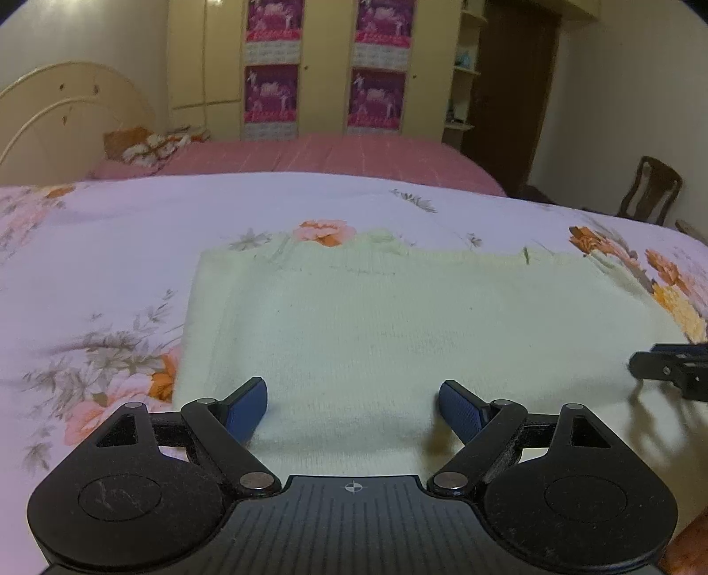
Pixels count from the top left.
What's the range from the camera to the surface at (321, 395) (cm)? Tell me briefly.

The depth of the surface at (321, 395) is 16.0 cm.

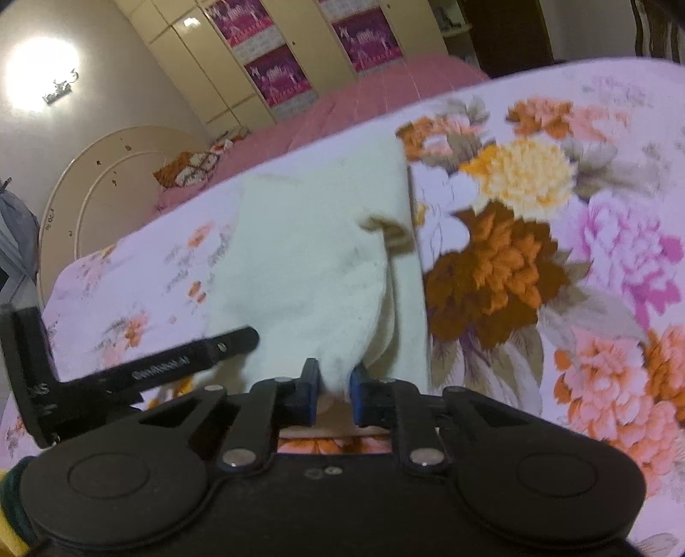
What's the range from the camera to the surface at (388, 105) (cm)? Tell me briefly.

The depth of the surface at (388, 105) is 119.0 cm.

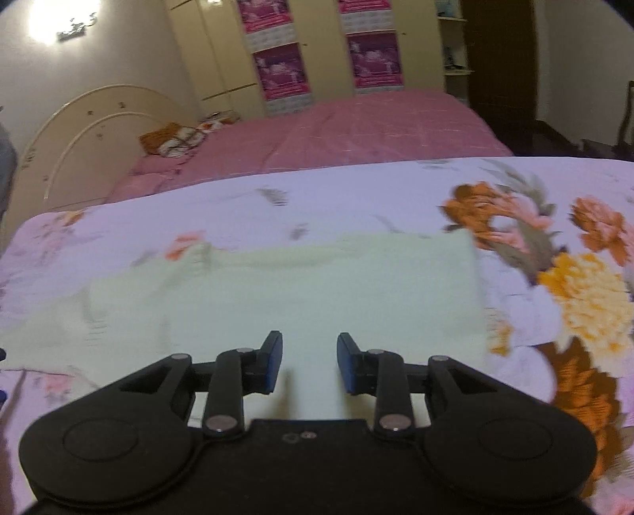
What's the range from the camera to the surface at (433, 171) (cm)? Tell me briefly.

The depth of the surface at (433, 171) is 35.3 cm.

